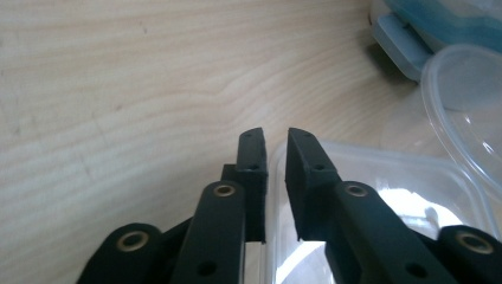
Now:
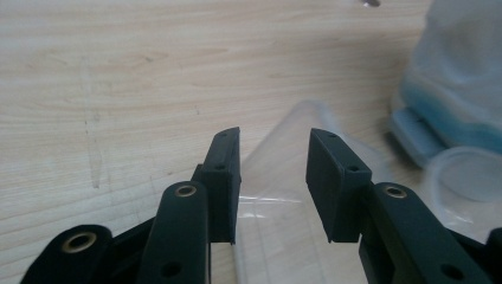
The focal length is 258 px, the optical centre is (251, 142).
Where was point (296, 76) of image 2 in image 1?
out of view
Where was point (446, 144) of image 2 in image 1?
[433, 50]
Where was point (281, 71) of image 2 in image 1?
out of view
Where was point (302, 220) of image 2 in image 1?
[286, 146]
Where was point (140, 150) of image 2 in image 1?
[72, 82]
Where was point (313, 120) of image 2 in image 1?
[287, 34]
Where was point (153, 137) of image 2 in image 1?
[88, 64]
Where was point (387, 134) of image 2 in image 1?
[369, 47]
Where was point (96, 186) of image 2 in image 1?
[16, 131]
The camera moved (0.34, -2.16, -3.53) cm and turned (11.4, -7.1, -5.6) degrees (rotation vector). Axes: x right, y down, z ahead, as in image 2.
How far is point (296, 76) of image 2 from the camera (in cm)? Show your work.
Match in image 1: out of view, so can't triangulate
Depth ≈ 31.5 cm
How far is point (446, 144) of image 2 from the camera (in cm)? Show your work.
Match in image 1: (433, 50)
Lens distortion: small
Corrected for the turn = (433, 50) rotated by (-11.4, 7.1, 5.6) degrees = (482, 119)
Parallax in x = 482 − 446 = 36 px
Pixels from centre = 482 − 251 = 231 px
Depth = (focal length × move right − pixels from centre × move ahead) / parallax = (258 × 0.34 − 231 × (-3.53)) / 36 = (87.72 − (-815.43)) / 36 = 903.15 / 36 = 25.1 cm
